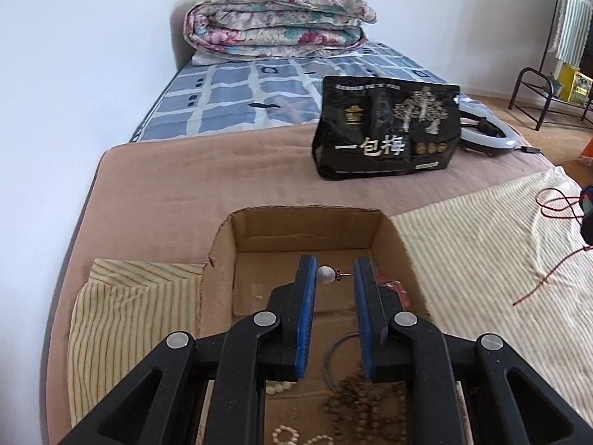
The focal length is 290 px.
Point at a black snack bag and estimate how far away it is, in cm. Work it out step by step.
Location: (387, 134)
Opposite edges: (386, 77), (386, 175)
Size in pixels = 175 − 77 = 98 px
Actual size ≈ 14.8 cm
Distance = focal length × actual size ÷ size in pixels = 290 × 14.8 ÷ 98 = 43.8 cm
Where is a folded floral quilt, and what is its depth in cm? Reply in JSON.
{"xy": [276, 19], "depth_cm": 90.3}
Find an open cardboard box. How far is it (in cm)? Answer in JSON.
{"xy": [304, 224], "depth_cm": 29.1}
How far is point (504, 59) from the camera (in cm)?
176.2
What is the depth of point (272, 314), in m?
0.079
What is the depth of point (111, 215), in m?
0.314
